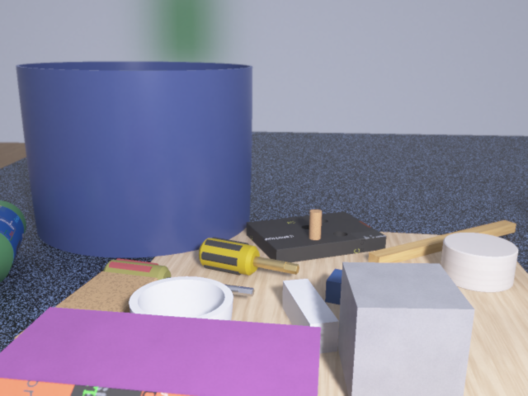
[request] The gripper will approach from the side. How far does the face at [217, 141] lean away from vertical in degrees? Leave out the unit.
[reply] 0
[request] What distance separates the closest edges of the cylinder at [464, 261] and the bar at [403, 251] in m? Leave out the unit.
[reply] 0.03
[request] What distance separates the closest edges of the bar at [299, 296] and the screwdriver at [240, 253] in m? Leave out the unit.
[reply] 0.03
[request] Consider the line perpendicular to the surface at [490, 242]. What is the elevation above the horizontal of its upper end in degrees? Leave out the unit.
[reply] 90
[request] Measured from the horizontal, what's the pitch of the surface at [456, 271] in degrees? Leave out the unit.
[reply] 90
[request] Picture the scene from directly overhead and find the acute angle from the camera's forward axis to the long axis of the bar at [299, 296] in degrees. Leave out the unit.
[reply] 13
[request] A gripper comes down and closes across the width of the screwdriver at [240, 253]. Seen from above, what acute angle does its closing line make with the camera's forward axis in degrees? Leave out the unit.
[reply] 25
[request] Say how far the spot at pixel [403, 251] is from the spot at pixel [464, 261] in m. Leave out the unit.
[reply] 0.06
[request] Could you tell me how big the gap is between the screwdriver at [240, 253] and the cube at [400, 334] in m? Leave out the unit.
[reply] 0.09
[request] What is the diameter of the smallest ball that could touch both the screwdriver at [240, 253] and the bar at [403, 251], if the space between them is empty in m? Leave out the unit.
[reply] 0.07
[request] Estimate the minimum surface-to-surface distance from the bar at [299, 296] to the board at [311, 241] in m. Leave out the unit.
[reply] 0.07
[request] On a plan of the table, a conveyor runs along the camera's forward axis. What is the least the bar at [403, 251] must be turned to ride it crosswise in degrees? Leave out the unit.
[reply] 31
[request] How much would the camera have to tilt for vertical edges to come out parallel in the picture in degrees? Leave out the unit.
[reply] 16
